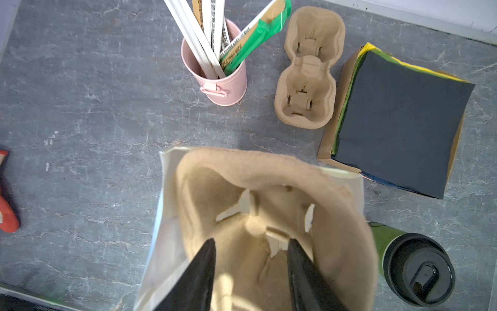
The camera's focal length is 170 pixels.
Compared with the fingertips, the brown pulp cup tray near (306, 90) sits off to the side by 0.115 m right.
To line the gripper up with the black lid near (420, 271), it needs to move 0.227 m right.
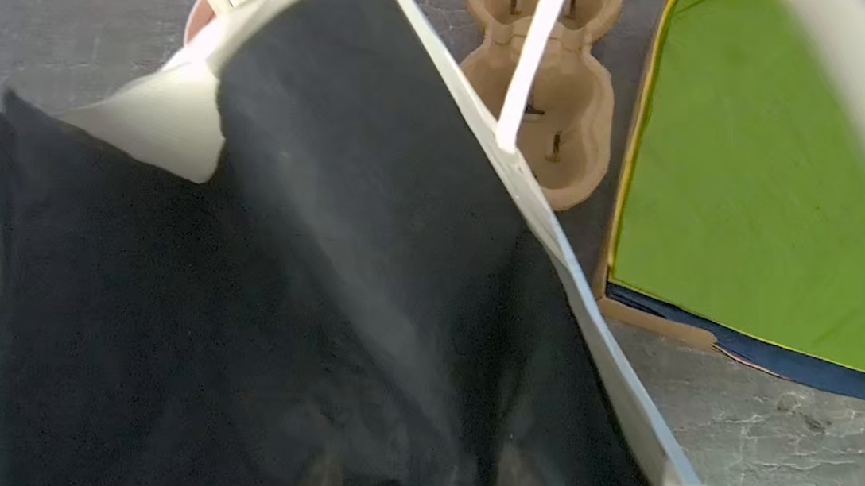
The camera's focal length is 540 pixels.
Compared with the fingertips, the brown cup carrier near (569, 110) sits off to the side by 0.106 m right.
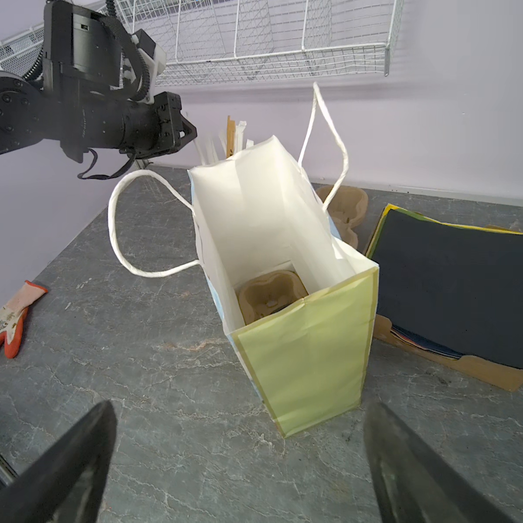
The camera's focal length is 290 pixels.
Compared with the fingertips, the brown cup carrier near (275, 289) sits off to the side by 0.068 m right.
